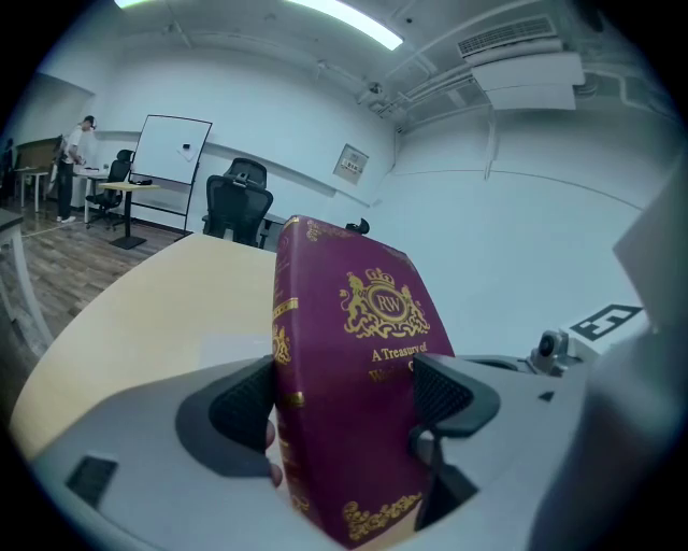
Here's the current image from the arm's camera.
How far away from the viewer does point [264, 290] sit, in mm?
397
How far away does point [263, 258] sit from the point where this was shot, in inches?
22.7
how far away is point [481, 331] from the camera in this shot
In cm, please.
101.6
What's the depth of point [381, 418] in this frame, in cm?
7.8
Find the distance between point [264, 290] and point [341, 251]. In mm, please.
347
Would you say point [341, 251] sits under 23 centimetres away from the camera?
Yes.
